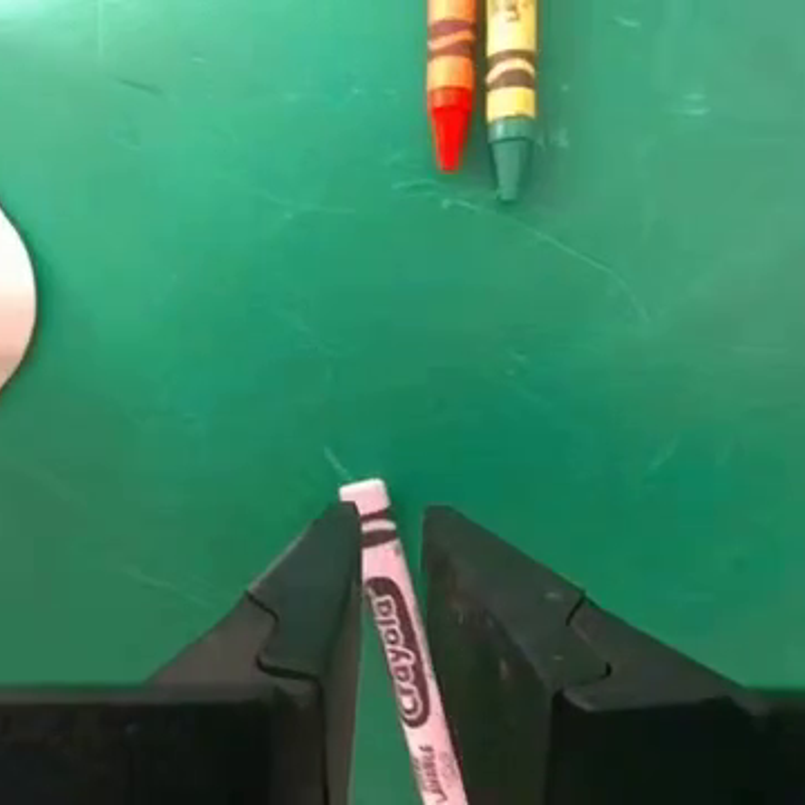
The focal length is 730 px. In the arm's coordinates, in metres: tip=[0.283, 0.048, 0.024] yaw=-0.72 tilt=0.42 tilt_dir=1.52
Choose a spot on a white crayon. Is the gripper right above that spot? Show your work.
White crayon: pixel (392, 638)
Where the gripper would land: (424, 503)
Offset right in the image ≈ -0.006 m
Offset up in the image ≈ -0.027 m
Image right, in the arm's axes = (cos(yaw), sin(yaw)) = (cos(-0.72), sin(-0.72)) = (0.752, -0.659)
Image up, in the arm's axes = (-sin(yaw), cos(yaw)) = (0.659, 0.752)
Move = offset right × image right + offset up × image up = -0.006 × (0.752, -0.659) + (-0.027) × (0.659, 0.752) = (-0.022, -0.016) m
Goal = tip + move = (0.283, 0.048) + (-0.022, -0.016) = (0.261, 0.032) m
Length of the move = √((-0.022)² + (-0.016)²) = 0.027 m
Lined up (within 0.02 m)? 0.027 ≥ 0.02, so no
